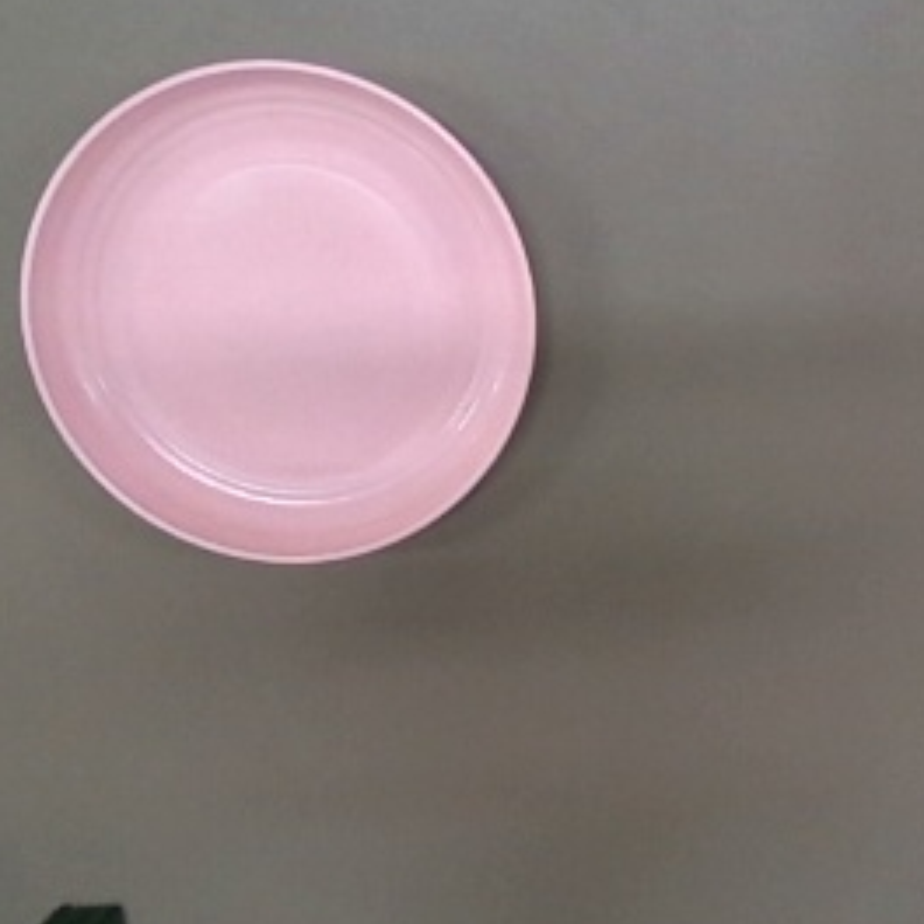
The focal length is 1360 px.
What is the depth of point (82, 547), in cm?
57.5
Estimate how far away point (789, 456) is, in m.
0.574
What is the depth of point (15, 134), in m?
0.529
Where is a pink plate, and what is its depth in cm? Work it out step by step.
Pixel: (278, 281)
Edges: (22, 313), (533, 313)
Size in the image = 533 - 22 = 511 px
Physical size ~ 19.8 cm
Depth = focal length * physical size / size in the image = 1360 * 19.8 / 511 = 52.7 cm
